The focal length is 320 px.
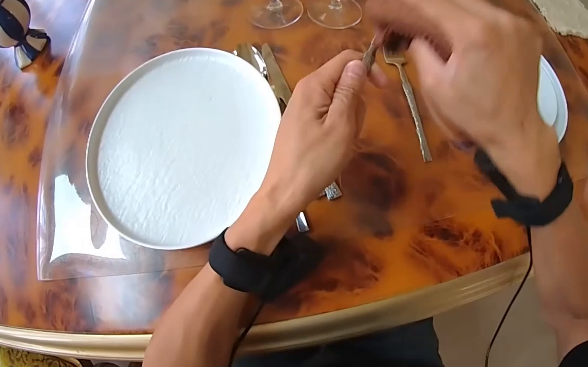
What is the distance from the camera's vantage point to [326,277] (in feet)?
1.013

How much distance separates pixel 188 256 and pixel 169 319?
8.3 cm

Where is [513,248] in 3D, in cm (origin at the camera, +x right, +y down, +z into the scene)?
(25.6, 7.9, 30.3)

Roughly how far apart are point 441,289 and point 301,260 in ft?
0.526

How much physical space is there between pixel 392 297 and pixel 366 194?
0.113m

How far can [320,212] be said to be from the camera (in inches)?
12.93

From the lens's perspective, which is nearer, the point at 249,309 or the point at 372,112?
the point at 249,309

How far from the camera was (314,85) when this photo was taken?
220mm

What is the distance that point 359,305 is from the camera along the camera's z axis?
300 mm

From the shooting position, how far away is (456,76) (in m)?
0.171

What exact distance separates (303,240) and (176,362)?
159 mm

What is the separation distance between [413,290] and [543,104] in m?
0.311

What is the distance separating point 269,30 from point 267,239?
0.315 m

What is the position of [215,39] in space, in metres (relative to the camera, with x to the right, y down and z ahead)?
(-0.115, -0.199, 0.404)

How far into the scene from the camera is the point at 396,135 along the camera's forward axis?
1.137 ft

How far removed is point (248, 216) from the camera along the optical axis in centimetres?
22.4

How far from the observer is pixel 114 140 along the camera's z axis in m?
0.328

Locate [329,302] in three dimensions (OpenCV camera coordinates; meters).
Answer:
(0.033, 0.119, 0.301)

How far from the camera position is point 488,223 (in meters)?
0.315
